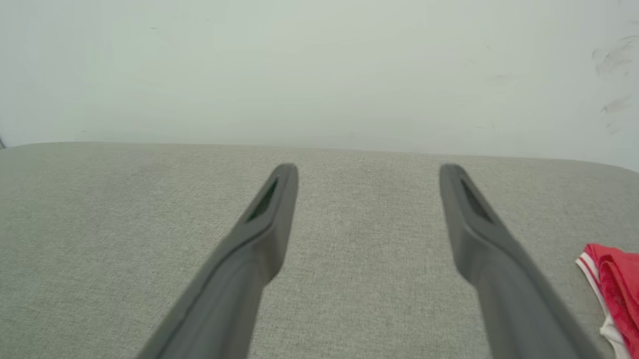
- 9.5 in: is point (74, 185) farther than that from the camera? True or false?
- true
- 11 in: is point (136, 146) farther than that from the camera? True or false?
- true
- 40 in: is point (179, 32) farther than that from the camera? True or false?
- false
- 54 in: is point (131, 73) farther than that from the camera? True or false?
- false
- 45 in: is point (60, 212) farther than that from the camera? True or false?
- false
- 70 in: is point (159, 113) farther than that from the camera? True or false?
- false
